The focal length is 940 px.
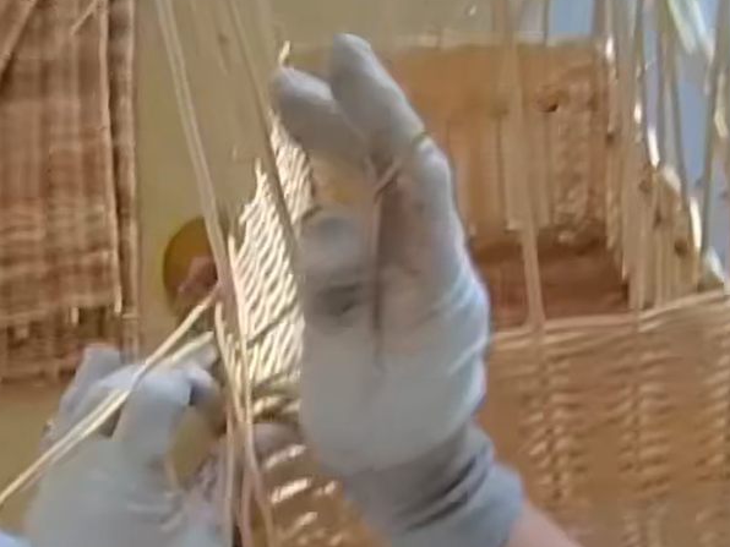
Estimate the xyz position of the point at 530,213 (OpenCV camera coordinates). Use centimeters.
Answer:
(18.2, -6.5, 101.5)

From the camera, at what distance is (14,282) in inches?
41.85

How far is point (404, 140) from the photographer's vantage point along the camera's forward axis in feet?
0.983

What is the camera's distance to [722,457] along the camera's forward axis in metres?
0.492

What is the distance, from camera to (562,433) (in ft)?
1.567

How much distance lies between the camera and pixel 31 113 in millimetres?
1150

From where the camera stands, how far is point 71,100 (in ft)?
3.794

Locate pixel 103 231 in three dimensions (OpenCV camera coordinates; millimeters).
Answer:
(-286, -44, 1083)

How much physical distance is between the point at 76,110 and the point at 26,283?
0.222m

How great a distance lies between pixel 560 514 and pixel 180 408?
224mm

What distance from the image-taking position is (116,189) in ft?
3.653

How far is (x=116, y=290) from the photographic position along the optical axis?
104.6cm

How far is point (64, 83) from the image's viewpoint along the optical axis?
1168 millimetres

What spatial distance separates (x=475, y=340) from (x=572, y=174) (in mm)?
699

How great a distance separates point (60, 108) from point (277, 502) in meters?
0.777

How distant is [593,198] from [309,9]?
35.2 cm

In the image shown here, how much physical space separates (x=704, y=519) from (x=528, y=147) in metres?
0.531

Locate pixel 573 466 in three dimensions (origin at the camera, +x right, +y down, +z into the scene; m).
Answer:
(0.113, 0.105, 0.493)
